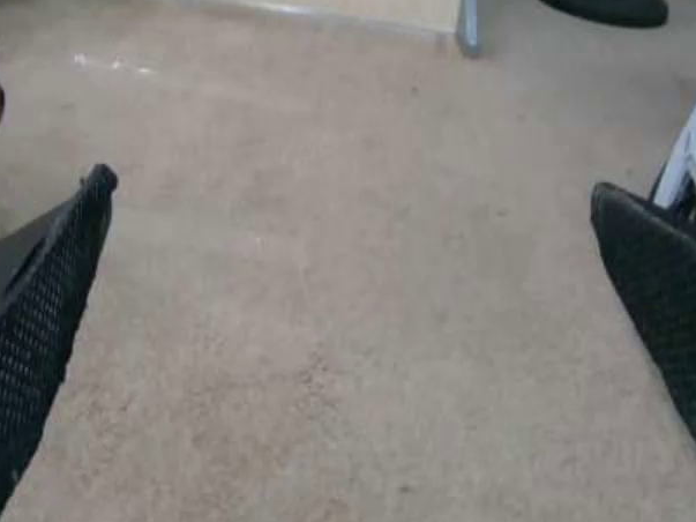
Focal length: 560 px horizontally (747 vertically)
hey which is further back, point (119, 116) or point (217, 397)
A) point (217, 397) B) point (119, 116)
B
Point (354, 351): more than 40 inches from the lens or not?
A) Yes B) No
B
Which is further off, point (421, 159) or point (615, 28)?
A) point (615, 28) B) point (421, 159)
A
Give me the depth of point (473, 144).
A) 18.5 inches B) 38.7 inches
B
